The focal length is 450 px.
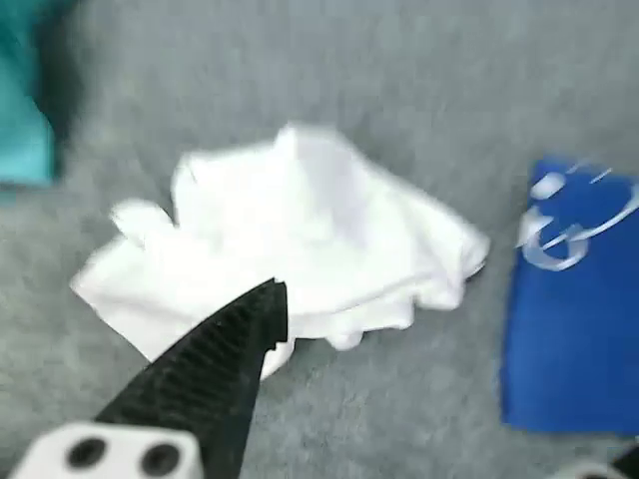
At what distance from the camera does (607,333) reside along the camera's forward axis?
24.4cm

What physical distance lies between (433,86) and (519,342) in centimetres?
15.2

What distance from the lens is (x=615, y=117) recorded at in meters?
0.262

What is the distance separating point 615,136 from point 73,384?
0.353m

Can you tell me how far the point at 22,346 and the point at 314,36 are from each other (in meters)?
0.257

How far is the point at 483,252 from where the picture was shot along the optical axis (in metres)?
0.260

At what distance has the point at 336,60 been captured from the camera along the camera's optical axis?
0.267 m

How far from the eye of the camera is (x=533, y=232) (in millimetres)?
249

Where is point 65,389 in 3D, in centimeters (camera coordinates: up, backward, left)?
(-9.5, -27.7, 15.2)

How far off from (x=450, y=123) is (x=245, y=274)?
0.486 ft

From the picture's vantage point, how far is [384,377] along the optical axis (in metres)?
0.267

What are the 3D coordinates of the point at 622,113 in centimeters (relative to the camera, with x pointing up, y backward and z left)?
(6.9, -26.2, -17.8)

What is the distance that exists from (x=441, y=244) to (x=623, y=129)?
0.126 m

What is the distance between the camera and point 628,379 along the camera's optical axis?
0.805ft

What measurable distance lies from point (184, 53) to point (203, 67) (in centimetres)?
1.4

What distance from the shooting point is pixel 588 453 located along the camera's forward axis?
0.868 ft

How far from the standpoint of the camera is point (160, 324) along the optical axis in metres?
0.272

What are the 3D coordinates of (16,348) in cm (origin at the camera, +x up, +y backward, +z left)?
(-7.1, -27.8, 18.2)
